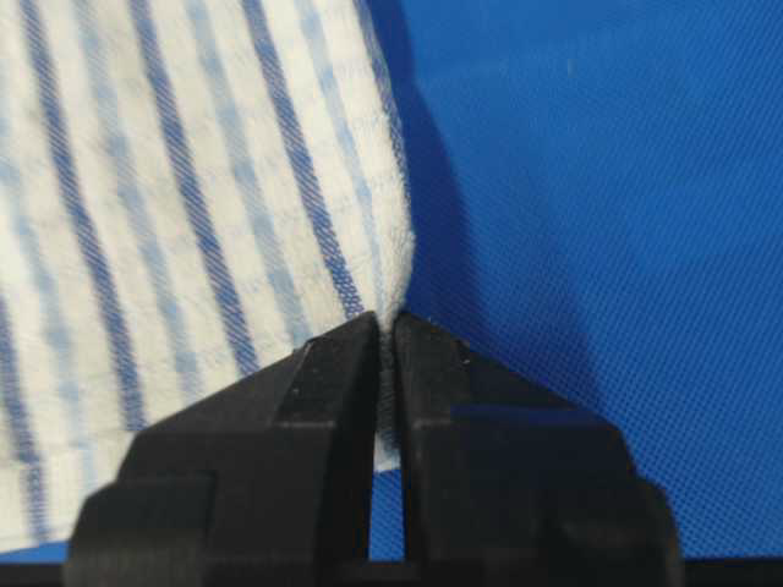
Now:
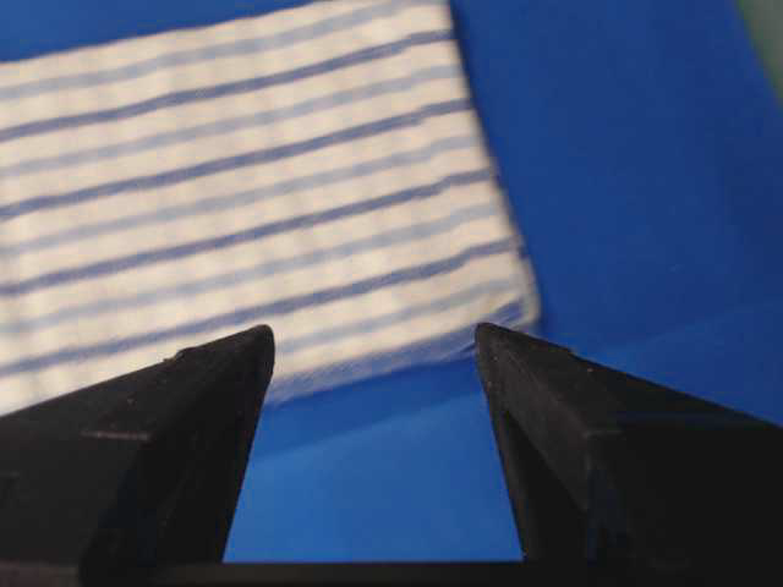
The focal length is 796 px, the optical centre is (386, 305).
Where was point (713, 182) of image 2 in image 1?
out of view
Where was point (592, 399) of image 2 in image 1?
on the gripper
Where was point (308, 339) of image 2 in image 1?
out of view
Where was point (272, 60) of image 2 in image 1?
out of view
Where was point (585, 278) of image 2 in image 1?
out of view
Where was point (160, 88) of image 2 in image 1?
out of view
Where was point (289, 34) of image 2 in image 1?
out of view
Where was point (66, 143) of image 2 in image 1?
out of view
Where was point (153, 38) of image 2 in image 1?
out of view
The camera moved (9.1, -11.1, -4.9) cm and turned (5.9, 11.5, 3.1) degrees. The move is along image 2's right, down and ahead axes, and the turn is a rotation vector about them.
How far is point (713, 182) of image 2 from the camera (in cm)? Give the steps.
Same point in image 1: out of view, so can't triangulate
Depth by eye ~ 29.1 cm
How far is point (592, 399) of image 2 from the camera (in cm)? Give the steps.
Same point in image 1: it moves with the camera, so can't triangulate
Depth by eye ~ 10.0 cm
